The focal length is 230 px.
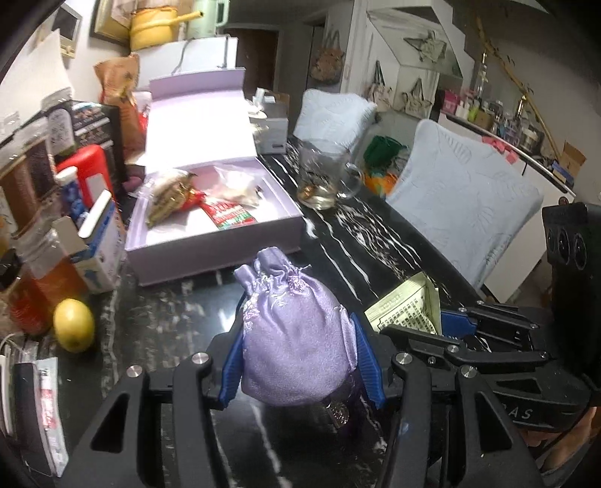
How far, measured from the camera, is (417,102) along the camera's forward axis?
1.865m

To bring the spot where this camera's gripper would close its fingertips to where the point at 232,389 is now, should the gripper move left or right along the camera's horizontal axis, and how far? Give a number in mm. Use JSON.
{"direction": "left", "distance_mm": 25}

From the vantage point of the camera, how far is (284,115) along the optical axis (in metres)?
0.548

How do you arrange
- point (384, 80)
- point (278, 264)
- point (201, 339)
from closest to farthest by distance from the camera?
point (278, 264)
point (201, 339)
point (384, 80)

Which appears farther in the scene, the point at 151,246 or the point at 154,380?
the point at 151,246

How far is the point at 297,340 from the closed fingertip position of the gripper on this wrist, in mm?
39

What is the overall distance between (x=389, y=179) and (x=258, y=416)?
1664 millimetres

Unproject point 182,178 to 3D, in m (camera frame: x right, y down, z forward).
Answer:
(-0.186, -0.122, 0.322)

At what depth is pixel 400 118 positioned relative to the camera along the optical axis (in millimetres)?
1943

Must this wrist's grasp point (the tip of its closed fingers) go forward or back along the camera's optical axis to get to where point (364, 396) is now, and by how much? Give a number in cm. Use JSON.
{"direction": "forward", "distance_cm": 5.0}

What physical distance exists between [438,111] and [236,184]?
9.137 feet

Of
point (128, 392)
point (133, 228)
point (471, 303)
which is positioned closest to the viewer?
point (128, 392)

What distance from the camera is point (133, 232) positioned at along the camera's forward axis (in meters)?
0.238

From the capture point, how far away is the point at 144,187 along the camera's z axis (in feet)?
1.035

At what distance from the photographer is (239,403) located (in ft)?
0.547

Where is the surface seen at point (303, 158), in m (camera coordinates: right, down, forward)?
(0.007, -0.156, 0.353)

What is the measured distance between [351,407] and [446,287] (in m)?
0.236

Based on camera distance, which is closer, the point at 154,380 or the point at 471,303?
the point at 154,380

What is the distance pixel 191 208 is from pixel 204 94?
0.964 ft

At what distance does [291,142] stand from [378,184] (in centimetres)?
96.3

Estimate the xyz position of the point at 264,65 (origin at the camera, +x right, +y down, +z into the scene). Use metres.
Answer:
(-0.564, -3.092, 2.806)

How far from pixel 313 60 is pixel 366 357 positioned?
11.092ft

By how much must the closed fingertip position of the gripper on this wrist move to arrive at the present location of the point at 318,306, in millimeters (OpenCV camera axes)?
(9, -11, -28)

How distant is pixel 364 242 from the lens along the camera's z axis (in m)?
0.355

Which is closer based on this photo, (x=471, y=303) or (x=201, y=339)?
(x=201, y=339)

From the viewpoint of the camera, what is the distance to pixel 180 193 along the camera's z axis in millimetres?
312

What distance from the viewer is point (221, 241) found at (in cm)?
25.9
